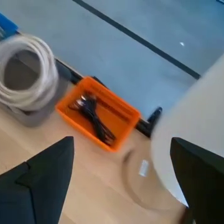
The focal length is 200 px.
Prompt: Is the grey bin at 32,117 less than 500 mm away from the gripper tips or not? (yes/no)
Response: Yes

